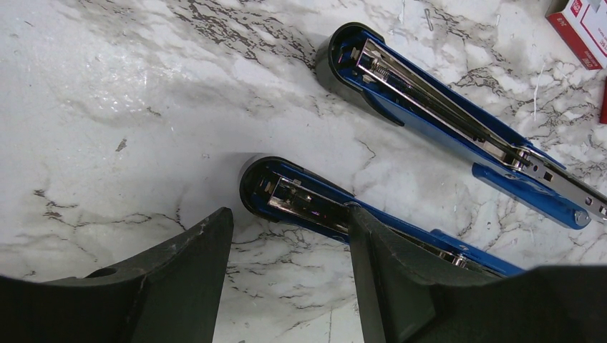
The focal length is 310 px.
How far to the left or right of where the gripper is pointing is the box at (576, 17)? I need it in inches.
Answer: For the box at (576, 17): 7.4 in to the right.
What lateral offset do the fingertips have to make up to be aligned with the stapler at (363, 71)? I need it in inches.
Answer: Best guess: 1.3 in to the right.
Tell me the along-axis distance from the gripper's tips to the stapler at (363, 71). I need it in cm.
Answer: 3.9 cm from the fingertips.
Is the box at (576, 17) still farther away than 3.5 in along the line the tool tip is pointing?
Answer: Yes
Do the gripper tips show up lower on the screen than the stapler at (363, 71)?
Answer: Yes.
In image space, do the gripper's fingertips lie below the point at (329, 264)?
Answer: No.
